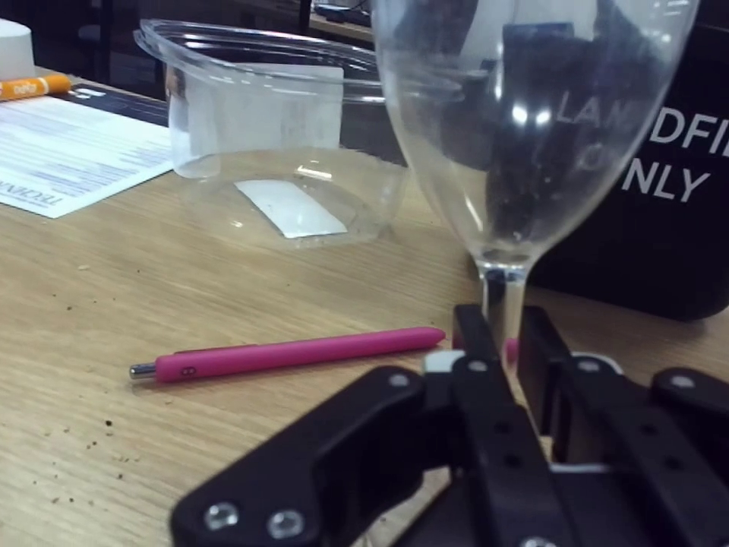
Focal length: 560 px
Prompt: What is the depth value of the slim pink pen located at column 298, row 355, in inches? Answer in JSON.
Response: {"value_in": 10.1}

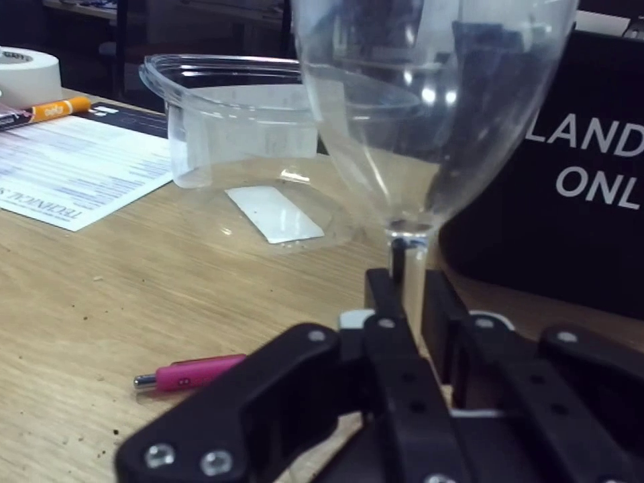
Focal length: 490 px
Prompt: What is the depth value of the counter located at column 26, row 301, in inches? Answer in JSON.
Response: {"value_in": 10.9}

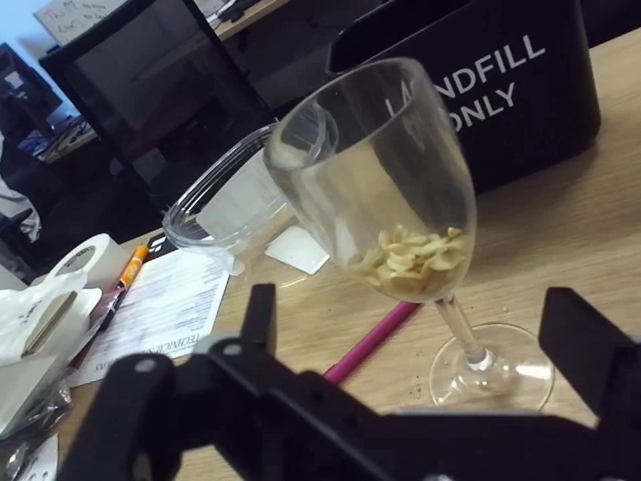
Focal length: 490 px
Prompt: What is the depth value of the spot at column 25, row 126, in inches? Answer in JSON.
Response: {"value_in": 132.5}

